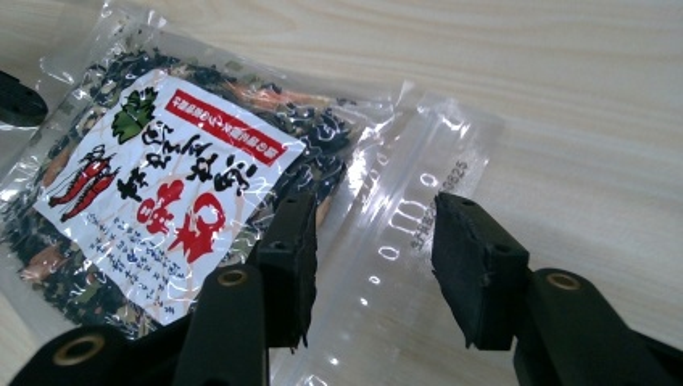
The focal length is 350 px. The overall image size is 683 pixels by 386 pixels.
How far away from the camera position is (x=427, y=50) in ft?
0.601

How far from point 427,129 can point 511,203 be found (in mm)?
50

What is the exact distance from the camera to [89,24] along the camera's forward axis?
26.1cm

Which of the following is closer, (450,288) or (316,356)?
(450,288)

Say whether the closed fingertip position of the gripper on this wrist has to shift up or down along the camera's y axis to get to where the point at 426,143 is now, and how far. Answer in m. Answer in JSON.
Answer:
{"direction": "up", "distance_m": 0.029}

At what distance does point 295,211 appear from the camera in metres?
0.090

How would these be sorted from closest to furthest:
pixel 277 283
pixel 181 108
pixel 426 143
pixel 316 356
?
pixel 277 283 → pixel 316 356 → pixel 426 143 → pixel 181 108

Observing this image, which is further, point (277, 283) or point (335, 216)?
point (335, 216)

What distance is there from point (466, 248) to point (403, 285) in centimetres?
6.8

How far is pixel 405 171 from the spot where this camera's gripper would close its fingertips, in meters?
0.055

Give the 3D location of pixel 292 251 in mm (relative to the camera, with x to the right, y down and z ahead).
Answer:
(-10, 12, 72)

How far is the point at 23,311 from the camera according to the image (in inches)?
7.00

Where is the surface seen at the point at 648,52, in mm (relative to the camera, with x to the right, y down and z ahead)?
(137, -63, 155)

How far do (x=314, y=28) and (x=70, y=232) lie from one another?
173mm

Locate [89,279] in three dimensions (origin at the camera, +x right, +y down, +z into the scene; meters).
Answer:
(-0.119, 0.041, 0.164)

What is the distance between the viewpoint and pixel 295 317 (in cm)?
7.4

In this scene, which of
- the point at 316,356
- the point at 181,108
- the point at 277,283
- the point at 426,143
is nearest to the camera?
the point at 277,283

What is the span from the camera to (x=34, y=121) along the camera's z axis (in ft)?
0.664

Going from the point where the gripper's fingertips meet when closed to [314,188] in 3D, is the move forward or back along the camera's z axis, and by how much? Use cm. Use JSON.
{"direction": "forward", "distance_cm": 4.6}

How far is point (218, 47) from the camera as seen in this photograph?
8.65 inches

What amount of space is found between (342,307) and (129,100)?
0.545 ft

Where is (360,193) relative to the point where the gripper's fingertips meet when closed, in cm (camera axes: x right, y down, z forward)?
(0.0, -0.6, 4.7)

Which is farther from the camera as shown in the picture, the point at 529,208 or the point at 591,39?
the point at 591,39

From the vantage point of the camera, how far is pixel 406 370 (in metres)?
0.132

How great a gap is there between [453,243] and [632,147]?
0.365 ft

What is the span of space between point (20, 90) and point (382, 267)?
0.225 metres

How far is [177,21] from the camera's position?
239 millimetres
